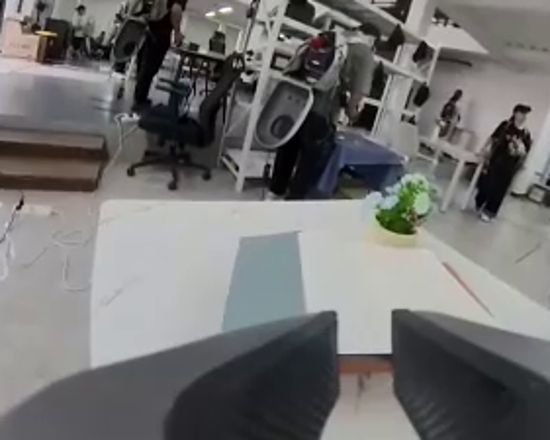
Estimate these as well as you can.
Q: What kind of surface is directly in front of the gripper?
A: A white tabletop
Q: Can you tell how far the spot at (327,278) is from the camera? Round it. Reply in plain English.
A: The camera sees the spot at (327,278) at a depth of 0.3 meters.
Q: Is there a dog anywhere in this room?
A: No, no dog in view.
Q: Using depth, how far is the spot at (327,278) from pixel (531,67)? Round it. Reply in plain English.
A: A straight line from the spot at (327,278) to pixel (531,67) would be 5.7 meters long.
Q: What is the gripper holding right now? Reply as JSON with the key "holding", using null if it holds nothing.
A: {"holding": null}
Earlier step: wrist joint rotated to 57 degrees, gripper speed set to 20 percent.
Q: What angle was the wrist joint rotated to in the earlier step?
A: The wrist joint was rotated to 57 degrees.
